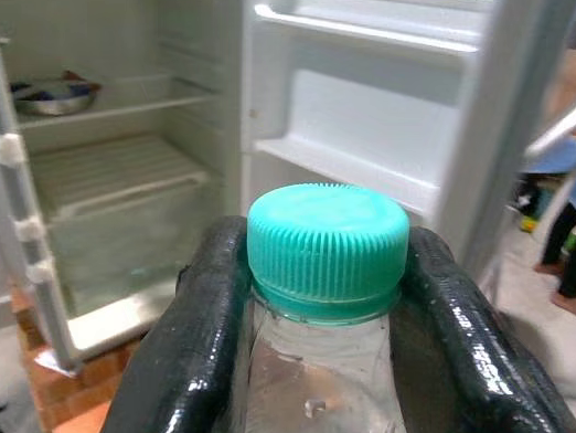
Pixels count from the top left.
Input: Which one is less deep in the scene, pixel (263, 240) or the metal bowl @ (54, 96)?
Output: Pretty sure it's pixel (263, 240).
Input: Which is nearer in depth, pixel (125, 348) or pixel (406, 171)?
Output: Pixel (406, 171) is in front.
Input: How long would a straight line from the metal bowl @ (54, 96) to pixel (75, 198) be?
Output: My estimate is 19.2 cm.
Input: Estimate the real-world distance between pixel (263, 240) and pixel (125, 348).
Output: 90.2 cm or so.
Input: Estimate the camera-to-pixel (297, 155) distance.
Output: I'd say 70.4 cm.
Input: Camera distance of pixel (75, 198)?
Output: I'd say 79.7 cm.
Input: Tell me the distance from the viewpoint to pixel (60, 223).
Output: Approximately 76.2 cm.
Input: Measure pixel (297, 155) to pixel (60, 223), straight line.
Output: ~43.1 cm
